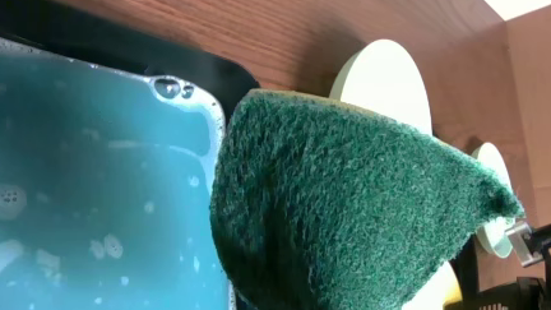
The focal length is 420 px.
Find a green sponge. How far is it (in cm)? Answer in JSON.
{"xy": [351, 202], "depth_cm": 8.8}
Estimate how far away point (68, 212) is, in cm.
19.4
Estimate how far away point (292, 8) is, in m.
0.357
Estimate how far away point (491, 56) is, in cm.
85.7
